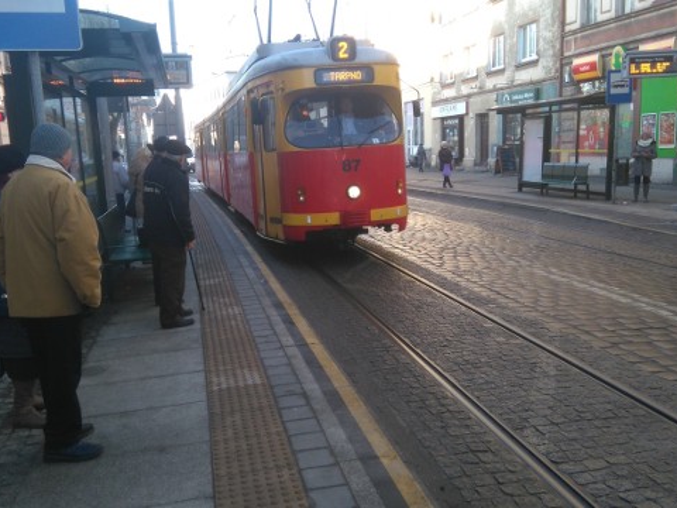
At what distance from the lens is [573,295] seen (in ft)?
25.1

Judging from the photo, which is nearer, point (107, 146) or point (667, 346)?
point (667, 346)

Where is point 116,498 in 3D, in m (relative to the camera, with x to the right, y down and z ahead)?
(-1.15, 1.26, 3.51)

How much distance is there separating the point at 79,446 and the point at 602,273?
6924 mm

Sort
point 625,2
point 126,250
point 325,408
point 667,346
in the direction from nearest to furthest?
point 325,408, point 667,346, point 126,250, point 625,2

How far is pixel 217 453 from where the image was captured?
13.0ft

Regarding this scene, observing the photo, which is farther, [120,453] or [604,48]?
[604,48]

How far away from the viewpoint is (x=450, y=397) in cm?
488

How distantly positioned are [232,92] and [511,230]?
245 inches

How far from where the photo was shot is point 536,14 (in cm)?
2935

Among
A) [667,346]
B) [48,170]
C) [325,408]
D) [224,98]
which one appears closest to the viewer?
[48,170]

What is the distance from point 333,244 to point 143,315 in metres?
5.14

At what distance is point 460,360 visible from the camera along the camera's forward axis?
5.63 m

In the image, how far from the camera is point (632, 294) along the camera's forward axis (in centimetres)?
764

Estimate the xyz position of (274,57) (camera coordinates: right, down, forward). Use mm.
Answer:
(-972, -2976, 10376)

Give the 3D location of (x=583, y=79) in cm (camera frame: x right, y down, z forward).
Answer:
(912, -650, 2606)

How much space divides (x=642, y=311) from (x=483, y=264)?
2934mm

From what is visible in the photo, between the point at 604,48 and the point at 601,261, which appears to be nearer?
the point at 601,261

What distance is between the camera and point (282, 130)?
1006 cm

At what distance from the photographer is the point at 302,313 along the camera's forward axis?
24.1 feet

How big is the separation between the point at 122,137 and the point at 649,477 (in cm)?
2942

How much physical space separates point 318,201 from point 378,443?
622 cm

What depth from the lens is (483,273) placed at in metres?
9.05
